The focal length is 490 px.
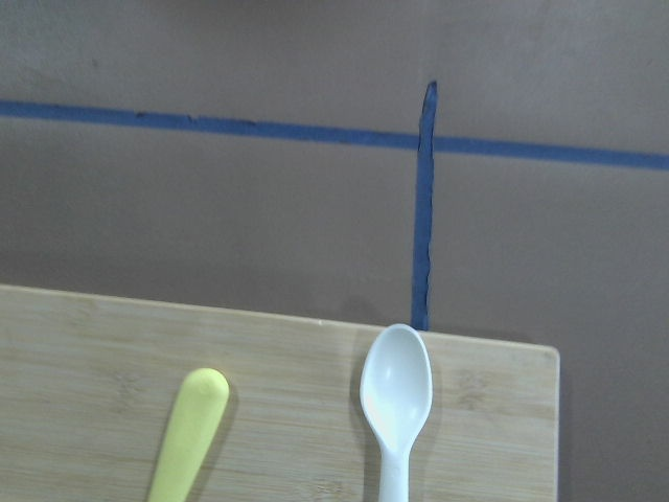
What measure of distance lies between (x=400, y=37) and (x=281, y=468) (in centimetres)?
24.7

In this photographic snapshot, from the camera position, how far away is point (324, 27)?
29.2 centimetres

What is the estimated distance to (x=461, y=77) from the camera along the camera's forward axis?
0.941ft

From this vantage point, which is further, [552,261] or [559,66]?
[559,66]

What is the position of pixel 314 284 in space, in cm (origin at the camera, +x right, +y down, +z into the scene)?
(-1.1, 1.7, 26.1)

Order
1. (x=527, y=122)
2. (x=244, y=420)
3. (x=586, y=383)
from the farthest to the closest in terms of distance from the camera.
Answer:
(x=527, y=122) > (x=586, y=383) > (x=244, y=420)

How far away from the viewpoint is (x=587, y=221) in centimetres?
27.2

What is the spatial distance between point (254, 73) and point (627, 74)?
223 mm

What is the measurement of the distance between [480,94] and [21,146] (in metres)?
0.264

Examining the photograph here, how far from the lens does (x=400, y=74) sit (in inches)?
11.28

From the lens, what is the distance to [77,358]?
0.234 m

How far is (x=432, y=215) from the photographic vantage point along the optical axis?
0.270 meters

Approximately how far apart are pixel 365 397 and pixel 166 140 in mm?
177

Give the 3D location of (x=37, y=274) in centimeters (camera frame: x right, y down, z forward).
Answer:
(-15.8, 1.1, 25.7)

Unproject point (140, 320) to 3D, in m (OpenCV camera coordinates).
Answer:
(-0.096, 0.033, 0.240)

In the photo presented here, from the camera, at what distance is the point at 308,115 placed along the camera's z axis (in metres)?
0.280

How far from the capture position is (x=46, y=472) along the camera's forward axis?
22.2 cm

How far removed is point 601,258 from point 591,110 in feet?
0.291

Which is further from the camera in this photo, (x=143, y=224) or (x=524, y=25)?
(x=524, y=25)

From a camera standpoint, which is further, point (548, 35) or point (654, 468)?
point (548, 35)

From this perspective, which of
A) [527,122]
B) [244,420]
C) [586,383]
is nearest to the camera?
[244,420]

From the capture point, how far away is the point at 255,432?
0.230 metres

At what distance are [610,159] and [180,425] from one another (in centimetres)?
27.1
